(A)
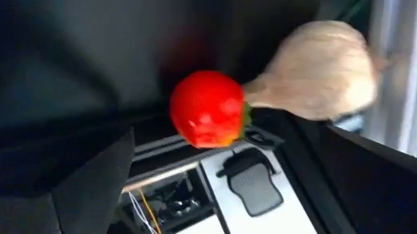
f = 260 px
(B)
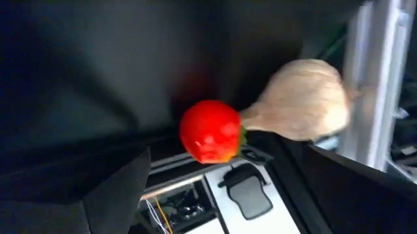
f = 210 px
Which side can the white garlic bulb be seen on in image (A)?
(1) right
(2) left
1
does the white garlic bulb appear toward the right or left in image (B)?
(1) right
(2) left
1
